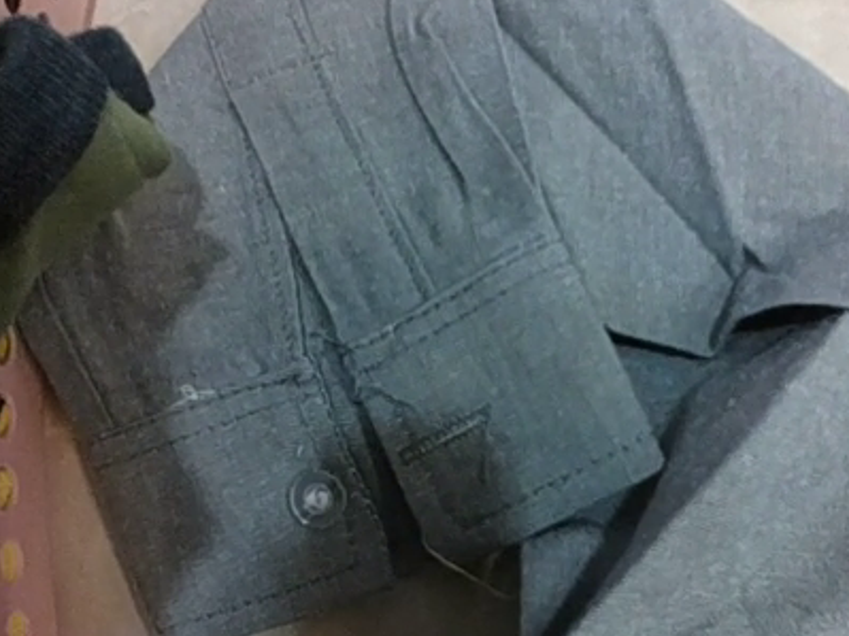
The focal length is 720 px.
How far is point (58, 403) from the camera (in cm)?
14.3
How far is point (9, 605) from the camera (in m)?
0.11
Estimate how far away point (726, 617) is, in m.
0.14
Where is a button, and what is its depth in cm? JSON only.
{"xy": [315, 500], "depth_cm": 13.9}
